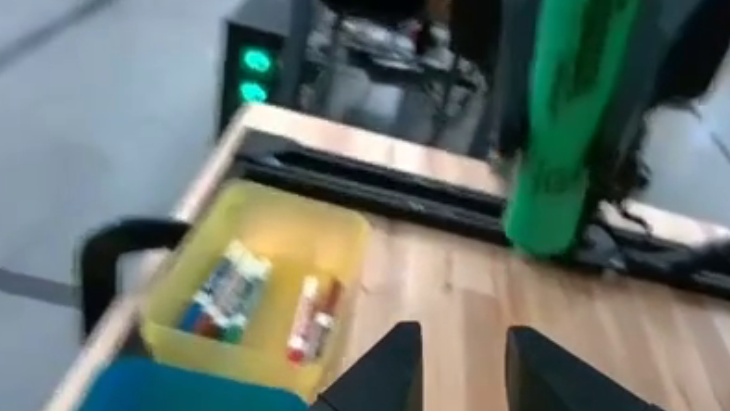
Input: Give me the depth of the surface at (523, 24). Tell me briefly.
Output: 14.3 cm from the camera.
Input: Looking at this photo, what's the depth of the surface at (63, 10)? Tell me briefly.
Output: Maybe 313.6 cm.
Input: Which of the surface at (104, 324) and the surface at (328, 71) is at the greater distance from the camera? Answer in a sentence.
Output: The surface at (328, 71) is the more distant one.
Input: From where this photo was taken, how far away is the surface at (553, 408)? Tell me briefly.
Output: Depth: 7.7 cm.
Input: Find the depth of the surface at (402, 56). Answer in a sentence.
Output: The depth is 294.0 cm.
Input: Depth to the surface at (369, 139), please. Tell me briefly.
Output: Maybe 80.3 cm.
